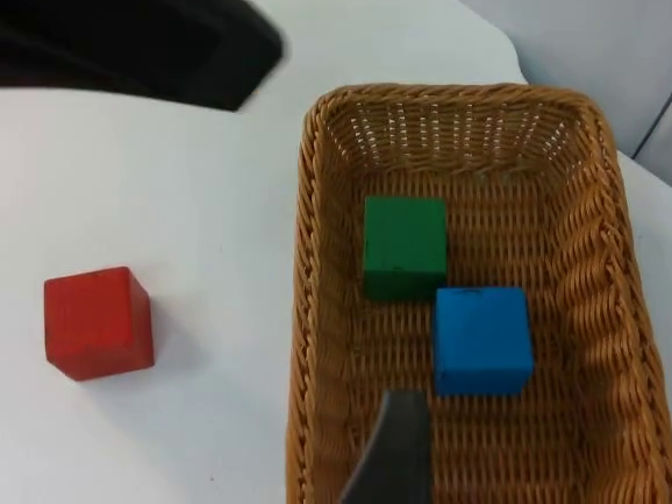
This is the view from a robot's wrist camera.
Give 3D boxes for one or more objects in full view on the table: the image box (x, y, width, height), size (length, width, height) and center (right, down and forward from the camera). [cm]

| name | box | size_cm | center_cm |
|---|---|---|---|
| red cube | [44, 267, 111, 114] | [5.1, 5.1, 5.1] | [-13.9, 4.6, 43.8] |

